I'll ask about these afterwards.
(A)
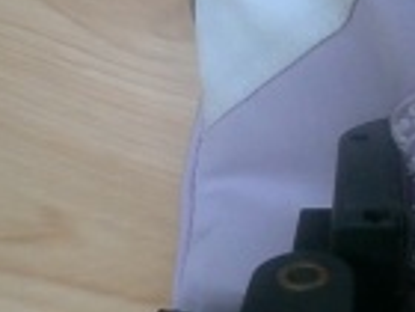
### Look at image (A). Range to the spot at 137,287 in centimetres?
14.9 cm.

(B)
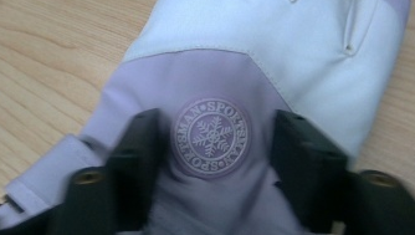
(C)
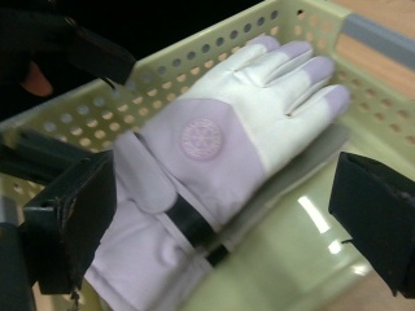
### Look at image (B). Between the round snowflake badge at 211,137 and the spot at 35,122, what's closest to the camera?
The round snowflake badge at 211,137.

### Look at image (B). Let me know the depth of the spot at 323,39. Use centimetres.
10.0 cm.

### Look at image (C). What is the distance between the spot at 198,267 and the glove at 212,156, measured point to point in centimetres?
7.5 cm.

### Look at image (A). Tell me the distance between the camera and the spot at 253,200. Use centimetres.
11.3 cm.

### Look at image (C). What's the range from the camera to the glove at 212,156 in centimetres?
19.2 cm.

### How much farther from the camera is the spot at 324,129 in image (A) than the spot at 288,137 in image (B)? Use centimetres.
2.6 cm.

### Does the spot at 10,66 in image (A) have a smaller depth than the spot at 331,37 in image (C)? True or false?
True.

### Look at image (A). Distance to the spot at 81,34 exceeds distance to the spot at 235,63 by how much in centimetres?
6.2 cm.

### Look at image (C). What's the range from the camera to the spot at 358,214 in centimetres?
8.4 cm.

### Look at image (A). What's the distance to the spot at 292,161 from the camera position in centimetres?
11.1 cm.

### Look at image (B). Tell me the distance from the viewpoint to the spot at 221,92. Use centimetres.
9.2 cm.

